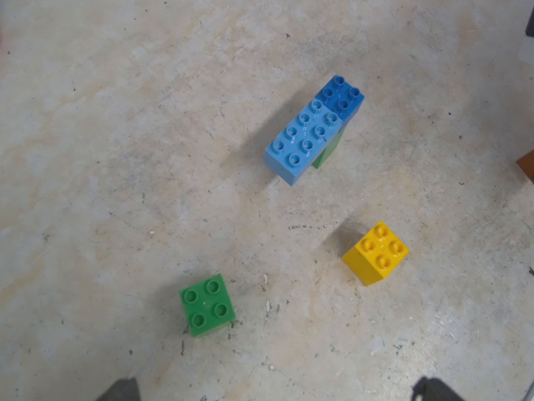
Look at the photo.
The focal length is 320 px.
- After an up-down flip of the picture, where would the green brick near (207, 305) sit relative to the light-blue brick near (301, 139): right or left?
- left
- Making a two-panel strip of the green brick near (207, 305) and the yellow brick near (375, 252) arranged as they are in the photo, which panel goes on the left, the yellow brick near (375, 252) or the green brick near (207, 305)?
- the green brick
